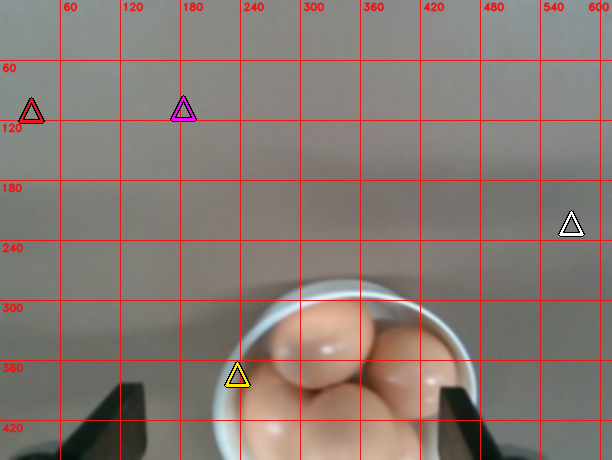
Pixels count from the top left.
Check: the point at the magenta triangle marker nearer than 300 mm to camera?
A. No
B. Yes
B.
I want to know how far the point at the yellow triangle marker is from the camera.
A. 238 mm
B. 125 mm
A.
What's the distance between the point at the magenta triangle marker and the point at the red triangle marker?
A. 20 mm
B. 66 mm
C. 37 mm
B.
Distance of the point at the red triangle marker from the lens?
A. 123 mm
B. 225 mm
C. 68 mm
B.
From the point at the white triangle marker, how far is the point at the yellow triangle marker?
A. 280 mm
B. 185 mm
B.
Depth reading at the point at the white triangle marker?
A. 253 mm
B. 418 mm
A.
